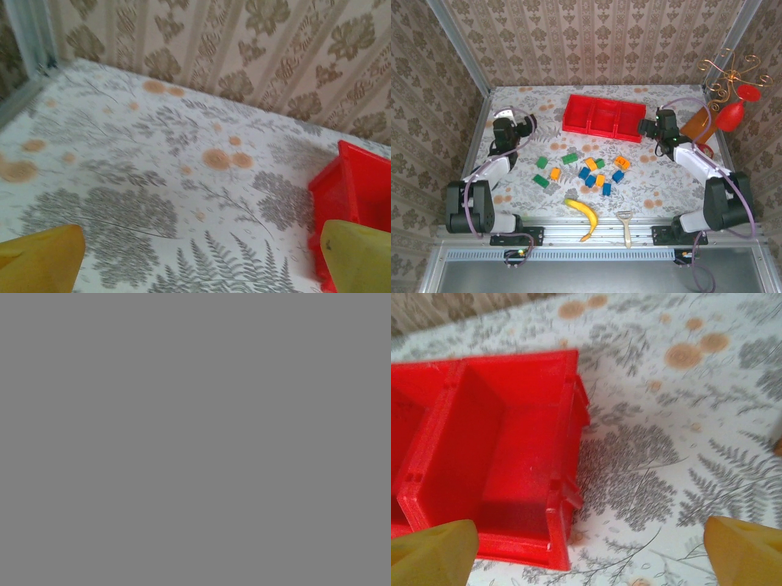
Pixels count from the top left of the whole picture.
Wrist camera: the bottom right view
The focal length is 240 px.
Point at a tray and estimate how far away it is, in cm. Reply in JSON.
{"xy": [513, 546], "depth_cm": 18.6}
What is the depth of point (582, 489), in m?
0.238
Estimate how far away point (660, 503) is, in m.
0.219
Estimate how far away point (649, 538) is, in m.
0.209
